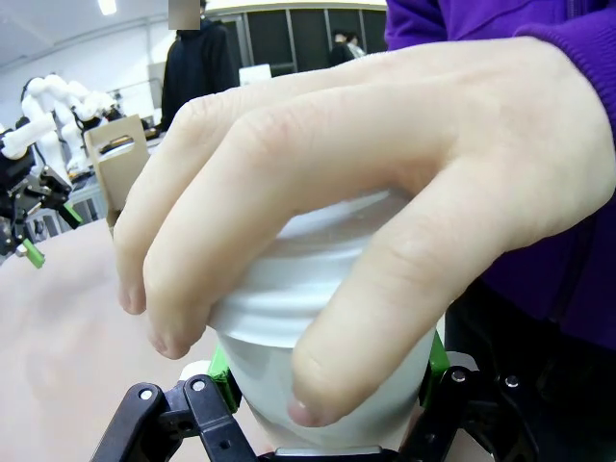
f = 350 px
Depth check: which is nearer the camera, the point at (447, 276) or the point at (178, 133)?
The point at (447, 276) is closer.
Find the depth of the point at (145, 113). [inches]
I'd say 215.7 inches.
Which one is closer up, the point at (301, 230) or the point at (148, 20)?
The point at (301, 230) sits closer.
Give the depth of the point at (284, 203) relative to the camera. [inches]
Somewhere near 2.9 inches.
Report the point-to-point distance between the point at (284, 203) and the point at (148, 20). [inches]
About 267.4 inches apart.
Estimate the real-world distance between the point at (447, 276) and the point at (145, 113). [inches]
257.6 inches or so.
